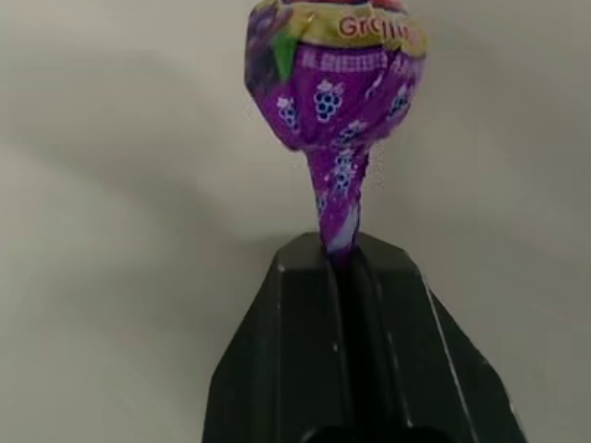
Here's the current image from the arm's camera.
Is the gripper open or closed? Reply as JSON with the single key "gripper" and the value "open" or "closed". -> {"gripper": "closed"}
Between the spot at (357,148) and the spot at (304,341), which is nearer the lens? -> The spot at (304,341).
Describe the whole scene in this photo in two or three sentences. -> A lollipop in a purple wrapper with grape pictures is held between the black jaws of a gripper, which reach in from the bottom of the photo. The background is a plain, pale greyish surface with soft shadows.
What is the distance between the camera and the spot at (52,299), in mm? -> Depth: 99 mm.
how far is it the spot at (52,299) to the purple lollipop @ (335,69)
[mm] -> Roughly 61 mm.
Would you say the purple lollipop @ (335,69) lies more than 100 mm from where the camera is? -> nope
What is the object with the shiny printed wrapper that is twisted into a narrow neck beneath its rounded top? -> A wrapped lollipop
